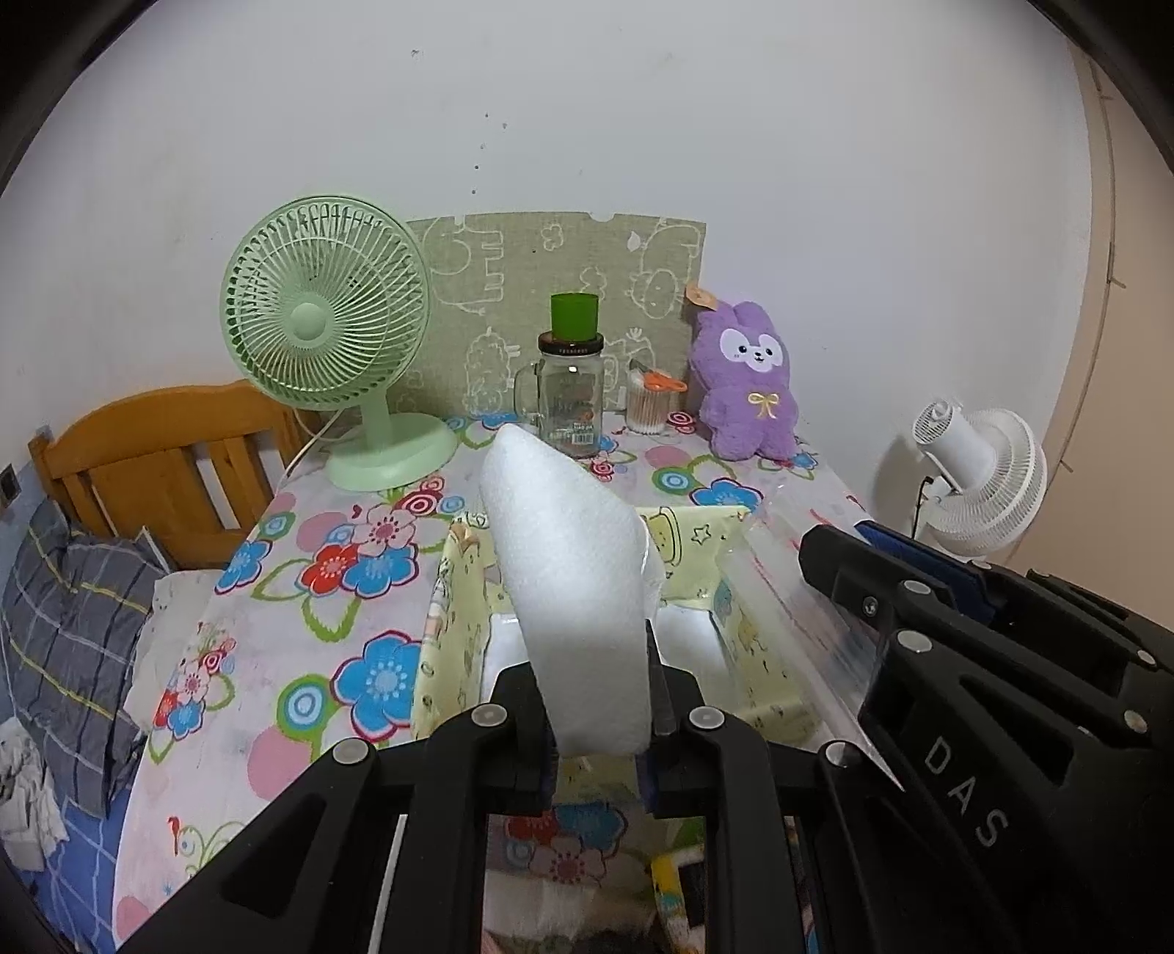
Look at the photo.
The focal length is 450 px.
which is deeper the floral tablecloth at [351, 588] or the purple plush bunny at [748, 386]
The purple plush bunny.

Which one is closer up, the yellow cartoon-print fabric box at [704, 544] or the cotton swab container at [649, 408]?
The yellow cartoon-print fabric box.

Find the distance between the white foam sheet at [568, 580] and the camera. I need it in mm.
80 millimeters.

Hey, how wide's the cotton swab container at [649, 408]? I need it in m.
0.070 meters.

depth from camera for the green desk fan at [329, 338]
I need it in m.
0.324 meters.

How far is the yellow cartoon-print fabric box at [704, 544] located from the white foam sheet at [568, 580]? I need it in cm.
23.2 centimeters.

